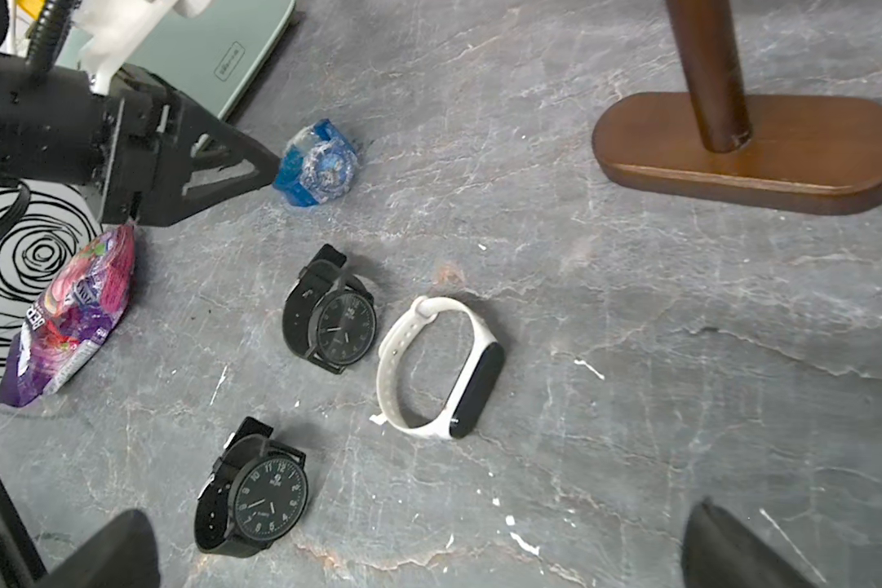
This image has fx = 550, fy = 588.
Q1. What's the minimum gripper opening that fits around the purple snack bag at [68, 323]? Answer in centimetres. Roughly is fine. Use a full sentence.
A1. The breadth of the purple snack bag at [68, 323] is about 7 centimetres.

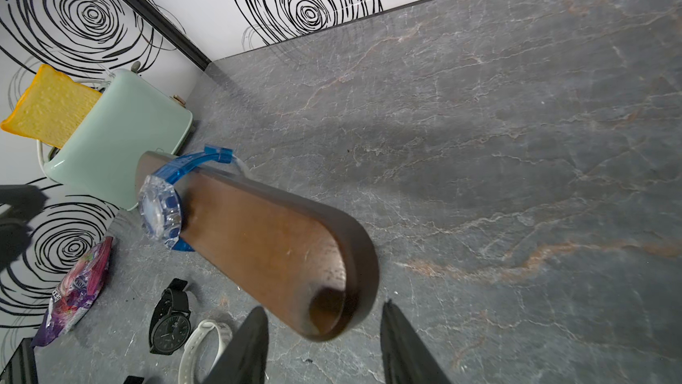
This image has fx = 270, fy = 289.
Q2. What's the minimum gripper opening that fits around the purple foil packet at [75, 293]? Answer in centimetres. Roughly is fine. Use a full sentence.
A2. The breadth of the purple foil packet at [75, 293] is about 7 centimetres.

